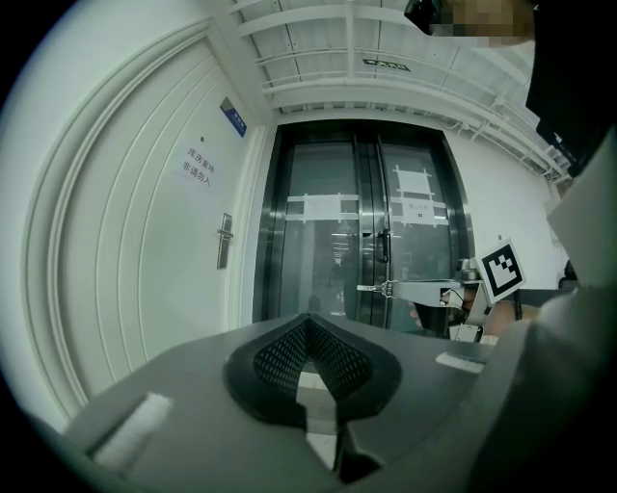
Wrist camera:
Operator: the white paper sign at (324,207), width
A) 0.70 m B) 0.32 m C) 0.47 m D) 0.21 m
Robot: B) 0.32 m
